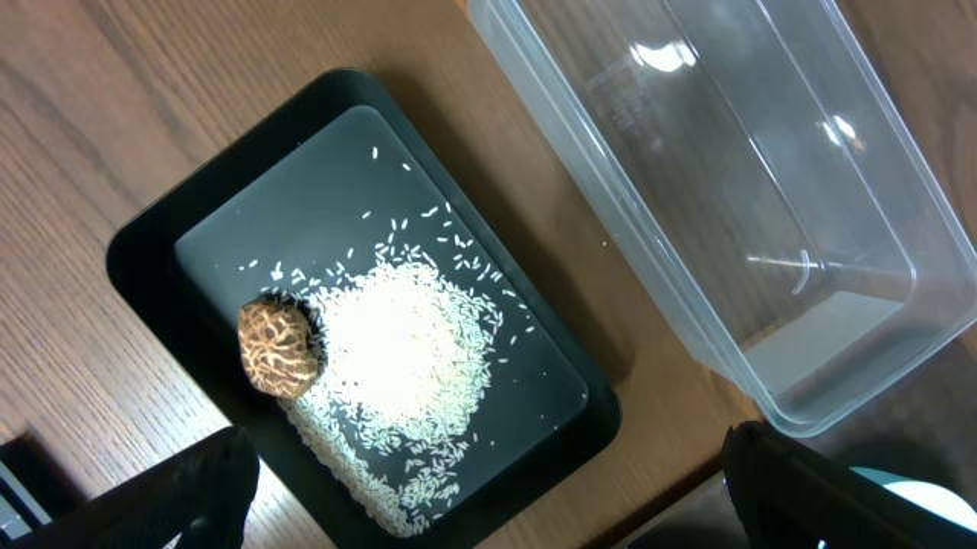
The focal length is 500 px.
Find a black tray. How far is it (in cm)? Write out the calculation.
Location: (185, 249)
Edges: (223, 153), (504, 521)
Size in pixels = √((504 - 223)² + (521 - 153)²) = 463 px
True size ≈ 28.5 cm
Depth = focal length × true size / size in pixels = 500 × 28.5 / 463 = 30.8 cm
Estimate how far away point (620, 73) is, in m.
0.322
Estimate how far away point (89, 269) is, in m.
0.310
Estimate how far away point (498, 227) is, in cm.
32.6
